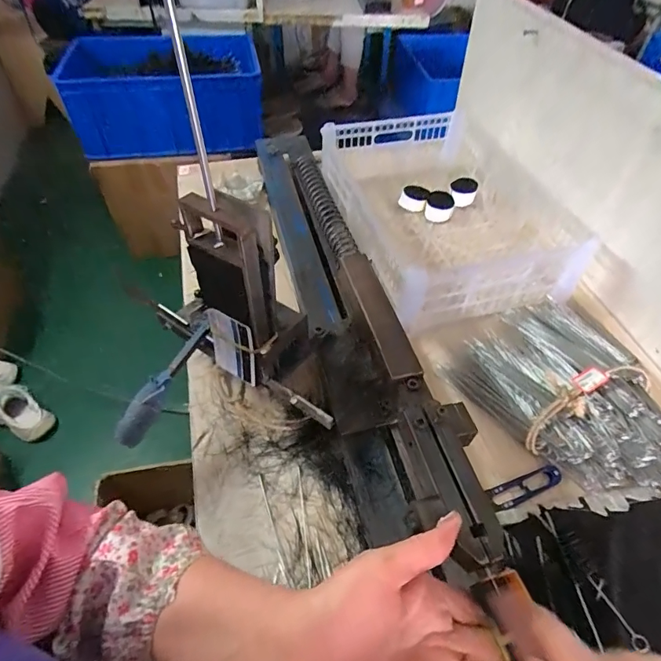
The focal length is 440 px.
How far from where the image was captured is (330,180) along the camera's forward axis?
0.83 m

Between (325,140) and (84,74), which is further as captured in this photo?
(84,74)

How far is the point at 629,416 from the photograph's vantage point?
490mm

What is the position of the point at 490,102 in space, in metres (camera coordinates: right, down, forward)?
(0.270, -0.385, 0.738)

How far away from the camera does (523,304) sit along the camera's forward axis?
62.3cm

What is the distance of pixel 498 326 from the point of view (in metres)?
0.62

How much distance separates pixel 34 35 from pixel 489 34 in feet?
6.94

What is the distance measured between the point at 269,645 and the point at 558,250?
0.55m

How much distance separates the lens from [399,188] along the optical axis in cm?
77.9

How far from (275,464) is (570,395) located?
343 millimetres

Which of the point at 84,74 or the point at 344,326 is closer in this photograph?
the point at 344,326

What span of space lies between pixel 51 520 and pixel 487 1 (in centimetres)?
88.6

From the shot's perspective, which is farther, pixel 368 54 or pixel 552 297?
pixel 368 54

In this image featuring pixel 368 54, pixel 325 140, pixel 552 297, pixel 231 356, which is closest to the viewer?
pixel 231 356

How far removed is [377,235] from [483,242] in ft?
0.60

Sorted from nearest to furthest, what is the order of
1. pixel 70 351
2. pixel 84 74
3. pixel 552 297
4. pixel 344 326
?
pixel 344 326 < pixel 552 297 < pixel 84 74 < pixel 70 351

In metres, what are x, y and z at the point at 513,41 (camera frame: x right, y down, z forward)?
(0.278, -0.437, 0.663)

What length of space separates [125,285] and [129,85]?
638 mm

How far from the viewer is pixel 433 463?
0.32 metres

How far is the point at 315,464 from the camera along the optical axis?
48.1 cm

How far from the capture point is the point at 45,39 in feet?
6.33

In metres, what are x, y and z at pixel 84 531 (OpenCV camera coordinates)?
(-0.166, 0.135, 0.294)

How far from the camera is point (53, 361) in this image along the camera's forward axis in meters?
1.40
